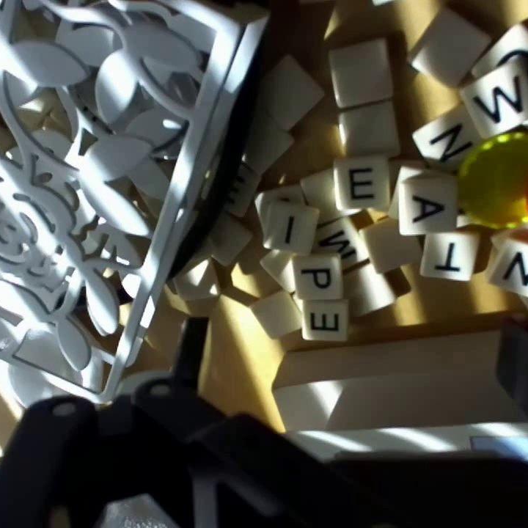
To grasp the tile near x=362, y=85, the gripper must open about 1.9 cm.
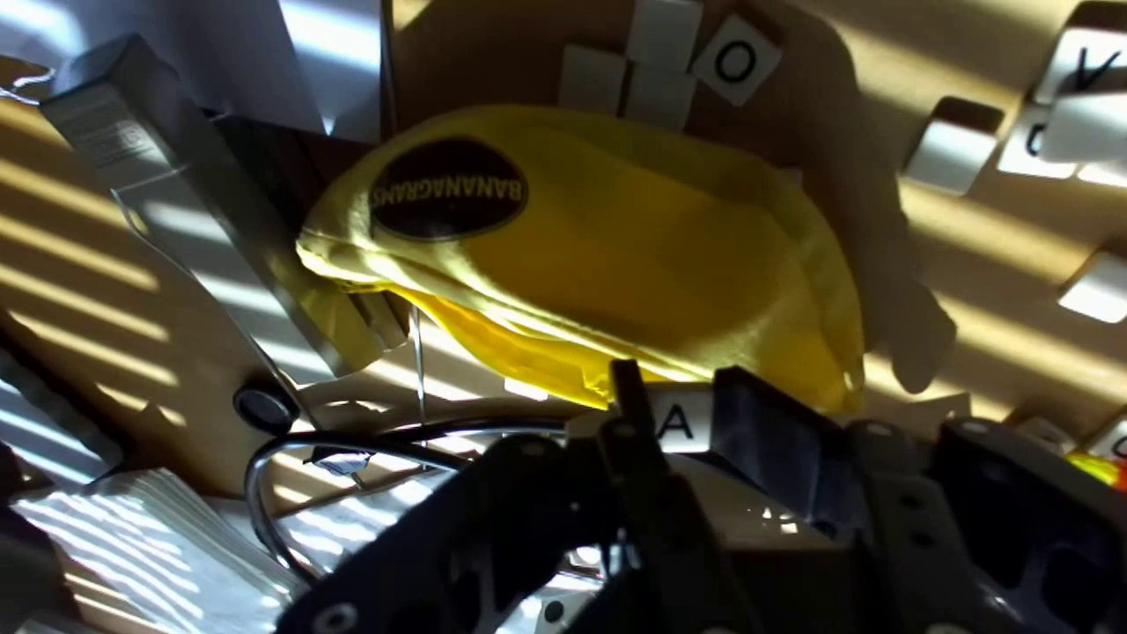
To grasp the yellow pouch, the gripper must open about 9.8 cm.
